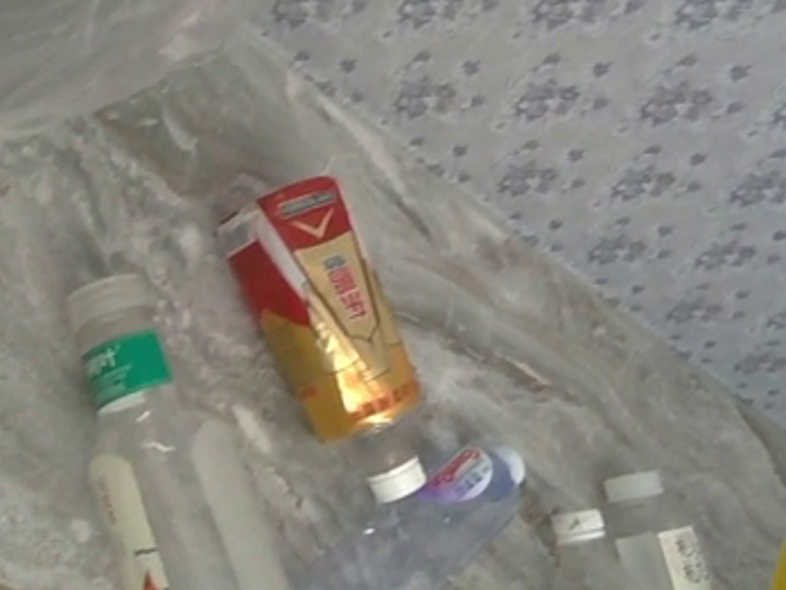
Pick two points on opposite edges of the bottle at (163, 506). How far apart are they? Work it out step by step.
Actual span ≈ 6.6 cm
Edge pixels: (106, 525), (250, 478)
Apparent span = √((250 − 106)² + (525 − 478)²) = 151 px
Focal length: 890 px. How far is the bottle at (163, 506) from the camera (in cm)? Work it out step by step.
Distance = focal length × actual span / apparent span = 890 × 6.6 / 151 = 38.9 cm
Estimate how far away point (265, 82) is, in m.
0.60
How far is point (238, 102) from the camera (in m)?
0.57
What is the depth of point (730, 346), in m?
0.84
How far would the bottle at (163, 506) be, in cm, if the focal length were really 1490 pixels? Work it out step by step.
Distance = focal length × actual span / apparent span = 1490 × 6.6 / 151 = 65.1 cm
